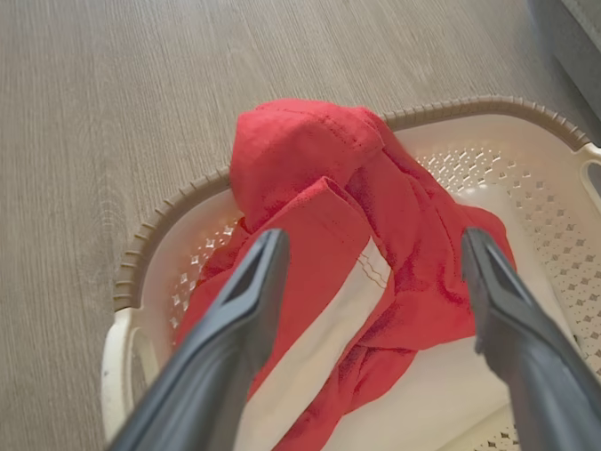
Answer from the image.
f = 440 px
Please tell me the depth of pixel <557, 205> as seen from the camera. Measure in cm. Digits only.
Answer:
28.4
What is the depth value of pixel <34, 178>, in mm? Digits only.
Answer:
433
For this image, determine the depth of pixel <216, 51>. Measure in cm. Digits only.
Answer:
47.7
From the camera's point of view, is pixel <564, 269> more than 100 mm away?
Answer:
Yes.
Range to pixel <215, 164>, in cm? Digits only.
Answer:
42.7
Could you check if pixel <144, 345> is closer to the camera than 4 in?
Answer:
No.
